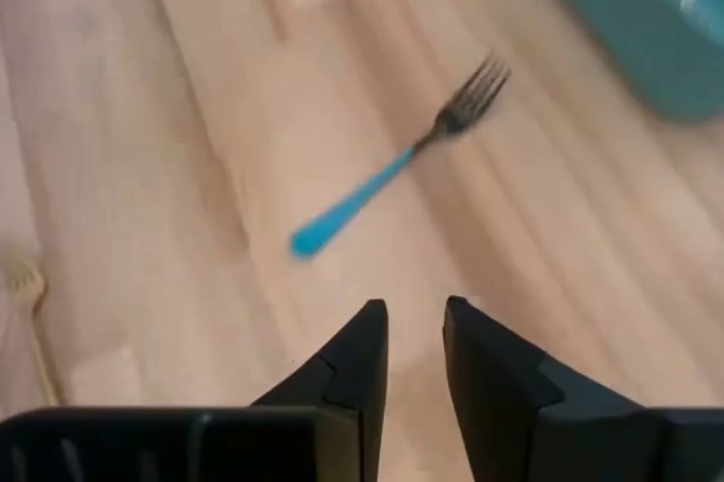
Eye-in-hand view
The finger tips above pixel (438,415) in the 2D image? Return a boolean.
True.
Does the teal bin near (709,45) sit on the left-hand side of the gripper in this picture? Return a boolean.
false
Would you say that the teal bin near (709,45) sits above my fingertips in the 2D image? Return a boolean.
True.
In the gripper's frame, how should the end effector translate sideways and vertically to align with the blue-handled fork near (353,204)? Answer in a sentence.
To center the blue-handled fork near (353,204) on the tool axis, the gripper moves 2.7 centimeters to the left and 2.3 centimeters down.
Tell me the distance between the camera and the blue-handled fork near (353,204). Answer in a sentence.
The photo places the blue-handled fork near (353,204) at a depth of 28.0 centimeters.
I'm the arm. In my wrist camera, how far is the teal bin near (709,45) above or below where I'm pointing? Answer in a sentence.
Seen from the wrist camera, the teal bin near (709,45) sits off the gripper axis vertically, at 6.7 centimeters up.
